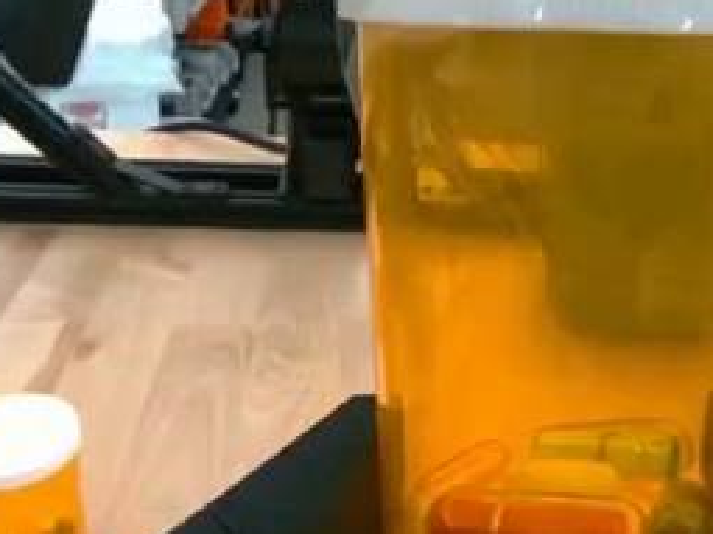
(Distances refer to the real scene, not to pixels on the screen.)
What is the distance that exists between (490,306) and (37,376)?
16.95 inches

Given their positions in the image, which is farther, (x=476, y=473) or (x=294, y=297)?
(x=294, y=297)

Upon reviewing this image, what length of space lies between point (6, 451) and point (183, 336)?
0.19 m

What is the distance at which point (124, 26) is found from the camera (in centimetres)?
217.7

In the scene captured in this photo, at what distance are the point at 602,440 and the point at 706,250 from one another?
0.063ft

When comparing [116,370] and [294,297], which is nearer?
[116,370]

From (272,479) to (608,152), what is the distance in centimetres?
4.1

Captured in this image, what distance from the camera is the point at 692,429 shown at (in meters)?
0.08

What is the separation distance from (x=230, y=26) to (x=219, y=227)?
2.95 metres

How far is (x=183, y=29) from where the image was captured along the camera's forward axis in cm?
286.8

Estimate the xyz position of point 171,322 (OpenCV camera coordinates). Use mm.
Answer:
(-101, 31, 518)

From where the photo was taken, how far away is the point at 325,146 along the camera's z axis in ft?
2.01

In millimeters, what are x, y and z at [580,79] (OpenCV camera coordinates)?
(17, -14, 66)

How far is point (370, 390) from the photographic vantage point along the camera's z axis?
0.46 meters

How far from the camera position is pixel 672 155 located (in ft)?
0.22

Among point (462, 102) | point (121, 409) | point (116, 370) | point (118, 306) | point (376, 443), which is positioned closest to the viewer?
point (462, 102)

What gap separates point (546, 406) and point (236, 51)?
333.6 cm

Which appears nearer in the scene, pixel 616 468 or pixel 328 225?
pixel 616 468

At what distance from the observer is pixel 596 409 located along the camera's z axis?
77 mm

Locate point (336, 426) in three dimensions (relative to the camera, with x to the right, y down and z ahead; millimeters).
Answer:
(-2, 17, 96)

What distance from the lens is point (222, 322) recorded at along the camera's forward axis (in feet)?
1.70

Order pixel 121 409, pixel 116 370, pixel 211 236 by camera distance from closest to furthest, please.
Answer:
pixel 121 409, pixel 116 370, pixel 211 236

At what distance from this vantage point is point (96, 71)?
2.17 metres
